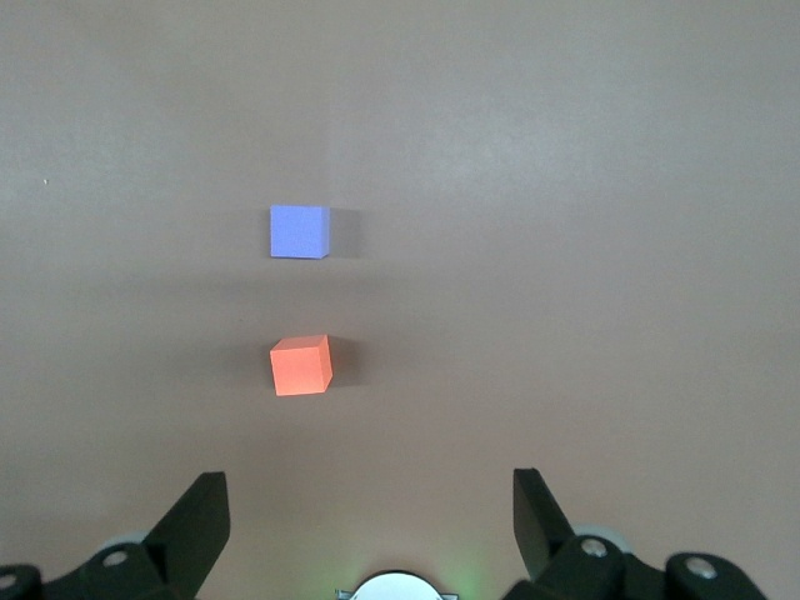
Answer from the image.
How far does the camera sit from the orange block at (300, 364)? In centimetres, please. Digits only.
60.2

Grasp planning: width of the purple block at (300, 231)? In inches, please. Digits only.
2.7

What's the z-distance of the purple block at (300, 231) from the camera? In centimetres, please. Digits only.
57.0

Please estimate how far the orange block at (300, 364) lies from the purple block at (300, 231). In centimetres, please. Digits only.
16.4

